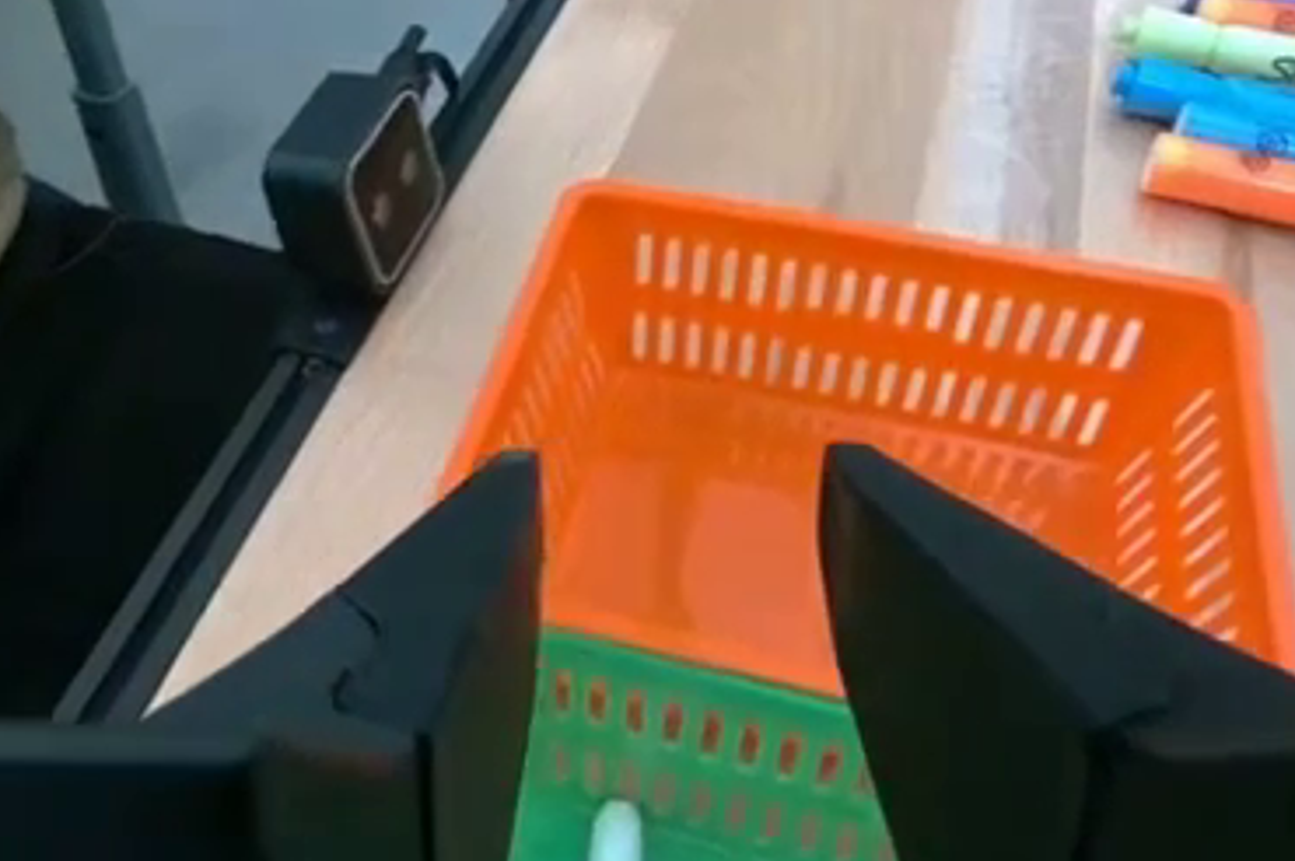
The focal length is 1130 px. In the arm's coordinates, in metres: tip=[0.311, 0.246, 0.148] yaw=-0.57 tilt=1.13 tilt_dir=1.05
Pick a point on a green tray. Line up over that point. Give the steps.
Green tray: at (701, 747)
Going straight down, the gripper lands: below the picture
Offset right in the picture ~ 0.003 m
Offset up in the picture ~ 0.022 m
Picture right, in the arm's axes = (cos(yaw), sin(yaw)) = (cos(-0.57), sin(-0.57)) = (0.842, -0.540)
Picture up, in the arm's axes = (-sin(yaw), cos(yaw)) = (0.540, 0.842)
Move = offset right * picture right + offset up * picture up = 0.003 * (0.842, -0.540) + 0.022 * (0.540, 0.842) = (0.014, 0.017) m
Target = tip + move = (0.311, 0.246) + (0.014, 0.017) = (0.325, 0.263) m
Distance to move = sqrt(0.014**2 + 0.017**2) = 0.022 m
Already lined up (within 0.02 m)? 0.022 >= 0.02, so no
